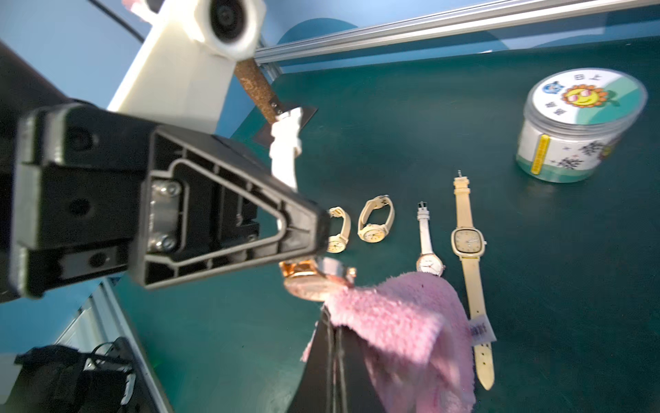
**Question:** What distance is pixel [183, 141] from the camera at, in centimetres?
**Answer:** 9.9 cm

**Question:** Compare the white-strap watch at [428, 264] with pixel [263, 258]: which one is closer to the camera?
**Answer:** pixel [263, 258]

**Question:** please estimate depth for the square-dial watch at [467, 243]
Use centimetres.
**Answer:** 28.8 cm

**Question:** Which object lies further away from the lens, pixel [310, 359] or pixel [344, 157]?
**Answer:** pixel [344, 157]

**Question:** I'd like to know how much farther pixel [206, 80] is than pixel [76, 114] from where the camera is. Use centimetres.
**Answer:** 3.2 cm

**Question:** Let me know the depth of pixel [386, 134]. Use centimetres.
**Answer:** 45.5 cm

